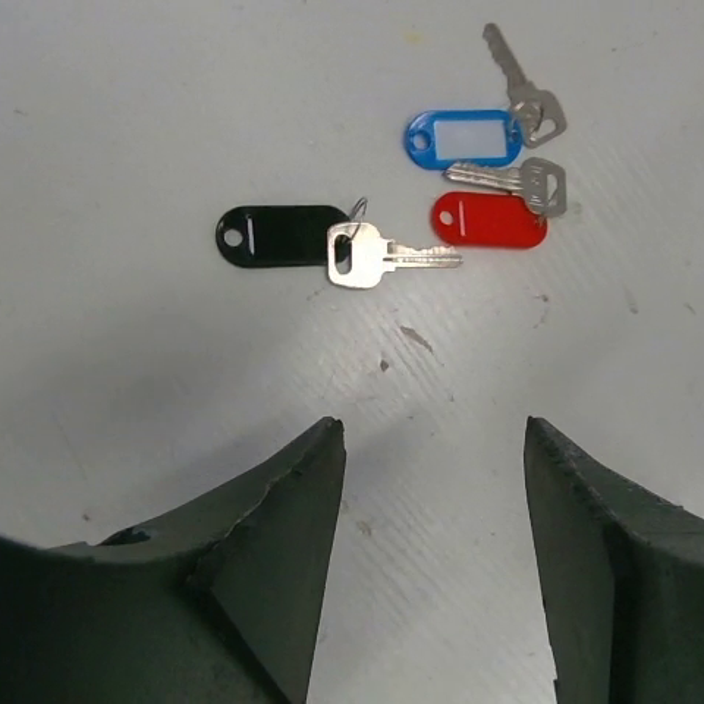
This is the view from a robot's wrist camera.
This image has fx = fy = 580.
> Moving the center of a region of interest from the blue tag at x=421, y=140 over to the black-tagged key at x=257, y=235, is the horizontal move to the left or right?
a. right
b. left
b
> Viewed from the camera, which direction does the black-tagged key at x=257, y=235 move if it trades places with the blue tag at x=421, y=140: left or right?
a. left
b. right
b
